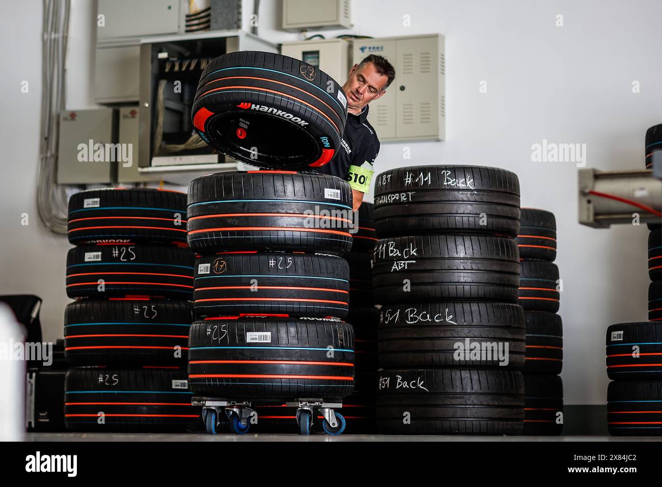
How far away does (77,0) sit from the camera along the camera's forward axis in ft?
27.7

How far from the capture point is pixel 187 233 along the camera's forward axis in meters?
4.15

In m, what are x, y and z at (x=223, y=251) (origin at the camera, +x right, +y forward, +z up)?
(-0.49, 4.06, -0.04)

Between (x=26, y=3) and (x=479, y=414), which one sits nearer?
(x=479, y=414)

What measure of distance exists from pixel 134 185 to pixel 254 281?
4397 millimetres

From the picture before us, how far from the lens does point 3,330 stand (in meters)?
2.26

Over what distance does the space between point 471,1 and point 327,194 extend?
11.9ft

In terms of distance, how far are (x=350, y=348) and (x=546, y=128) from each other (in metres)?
3.31

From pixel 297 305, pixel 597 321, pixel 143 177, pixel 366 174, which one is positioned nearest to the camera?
pixel 297 305

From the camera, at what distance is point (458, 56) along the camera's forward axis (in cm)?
701

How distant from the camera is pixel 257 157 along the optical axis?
173 inches

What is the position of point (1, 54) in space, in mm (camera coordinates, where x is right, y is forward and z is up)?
(-3176, 8625, 1820)

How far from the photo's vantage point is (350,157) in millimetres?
4973

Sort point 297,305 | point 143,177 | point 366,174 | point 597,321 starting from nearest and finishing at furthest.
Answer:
point 297,305, point 366,174, point 597,321, point 143,177

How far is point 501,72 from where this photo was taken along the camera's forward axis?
6.89 m

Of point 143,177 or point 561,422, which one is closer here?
point 561,422

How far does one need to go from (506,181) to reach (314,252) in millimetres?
1177

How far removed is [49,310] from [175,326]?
358 centimetres

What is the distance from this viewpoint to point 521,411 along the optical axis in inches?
180

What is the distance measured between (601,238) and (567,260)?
0.29 meters

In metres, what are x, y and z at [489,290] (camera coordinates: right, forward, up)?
(0.80, 4.52, -0.24)

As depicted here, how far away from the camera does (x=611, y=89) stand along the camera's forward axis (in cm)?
655
